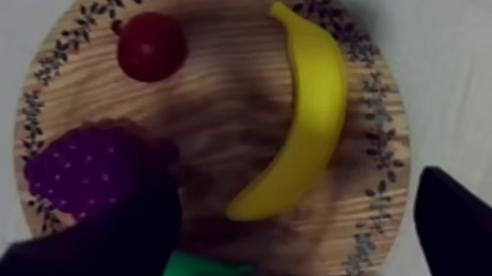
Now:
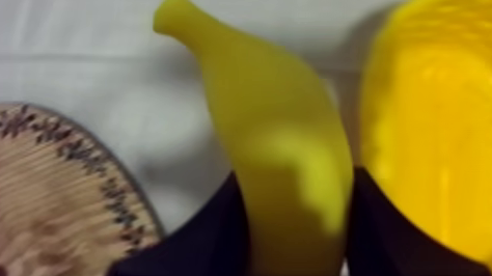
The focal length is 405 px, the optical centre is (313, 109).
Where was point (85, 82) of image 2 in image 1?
out of view
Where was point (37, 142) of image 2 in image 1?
[295, 9]
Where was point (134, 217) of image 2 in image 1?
[388, 118]
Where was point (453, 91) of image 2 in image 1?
out of view
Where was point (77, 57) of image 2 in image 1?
out of view
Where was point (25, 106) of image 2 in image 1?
out of view
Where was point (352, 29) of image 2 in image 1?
out of view
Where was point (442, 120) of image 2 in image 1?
out of view
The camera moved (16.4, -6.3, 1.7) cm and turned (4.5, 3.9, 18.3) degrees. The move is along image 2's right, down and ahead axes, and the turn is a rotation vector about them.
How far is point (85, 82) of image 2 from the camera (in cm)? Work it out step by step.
Match in image 1: out of view, so can't triangulate
Depth ≈ 27.7 cm
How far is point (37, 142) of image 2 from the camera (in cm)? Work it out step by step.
Match in image 1: (295, 9)
Lens distortion: too large to triangulate
Depth ≈ 25.7 cm
